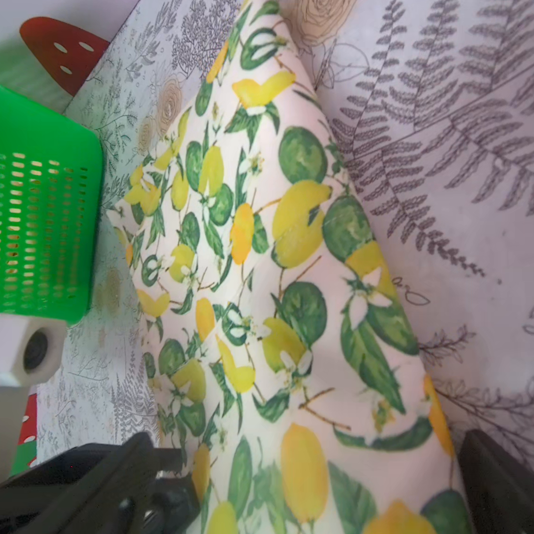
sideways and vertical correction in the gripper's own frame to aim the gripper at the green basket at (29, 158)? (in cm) 24.1cm left and 4.8cm up
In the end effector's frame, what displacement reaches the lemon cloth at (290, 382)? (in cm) 0.7cm left, 0.4cm up and 2.2cm forward
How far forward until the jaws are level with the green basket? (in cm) roughly 21.9cm
